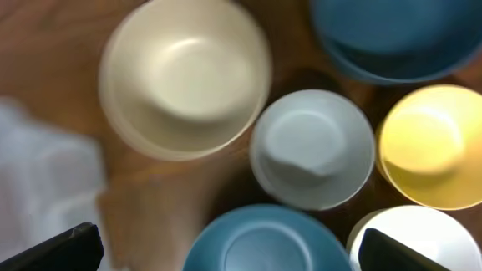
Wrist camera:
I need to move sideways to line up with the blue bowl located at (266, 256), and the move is 0.046 m to the right.
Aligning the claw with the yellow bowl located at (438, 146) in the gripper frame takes 0.233 m to the right and 0.049 m down.
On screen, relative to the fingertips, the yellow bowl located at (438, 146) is higher.
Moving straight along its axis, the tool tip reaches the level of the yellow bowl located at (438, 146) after 0.201 m.
